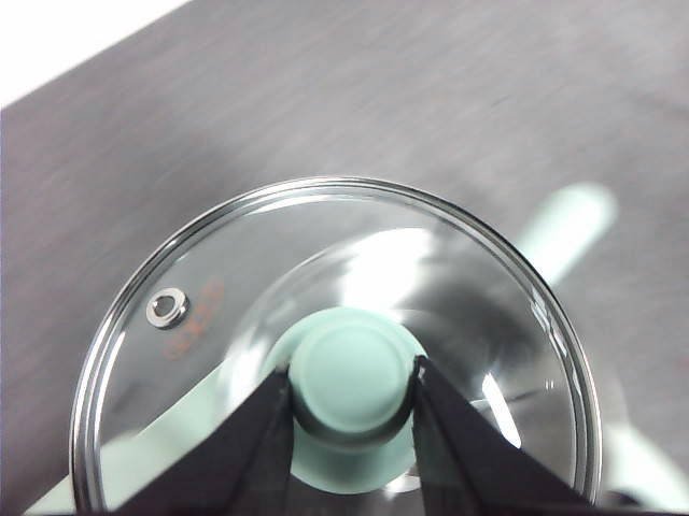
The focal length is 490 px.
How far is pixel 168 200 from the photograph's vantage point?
385 mm

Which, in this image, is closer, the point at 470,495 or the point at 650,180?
the point at 470,495

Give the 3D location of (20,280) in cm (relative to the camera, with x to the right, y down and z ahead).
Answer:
(-23.9, 1.6, 35.4)

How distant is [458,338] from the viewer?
177 millimetres

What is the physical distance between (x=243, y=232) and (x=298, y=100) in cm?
29.6

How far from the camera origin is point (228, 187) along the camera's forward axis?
393 millimetres

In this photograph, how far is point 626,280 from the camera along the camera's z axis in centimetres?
37.8

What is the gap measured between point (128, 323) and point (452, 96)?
37.2 cm

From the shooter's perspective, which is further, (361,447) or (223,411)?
(223,411)

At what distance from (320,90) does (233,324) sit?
323 millimetres

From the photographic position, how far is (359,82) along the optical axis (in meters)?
0.445

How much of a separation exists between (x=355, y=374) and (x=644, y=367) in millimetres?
323

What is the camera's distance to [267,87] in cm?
43.6

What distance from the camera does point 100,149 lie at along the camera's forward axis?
15.77 inches

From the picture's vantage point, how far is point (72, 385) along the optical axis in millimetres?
325

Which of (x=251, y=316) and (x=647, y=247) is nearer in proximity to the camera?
(x=251, y=316)

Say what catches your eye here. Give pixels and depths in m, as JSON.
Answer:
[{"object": "knob", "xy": [353, 376], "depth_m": 0.109}]

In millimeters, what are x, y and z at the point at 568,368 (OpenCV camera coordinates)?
(70, 35, 158)
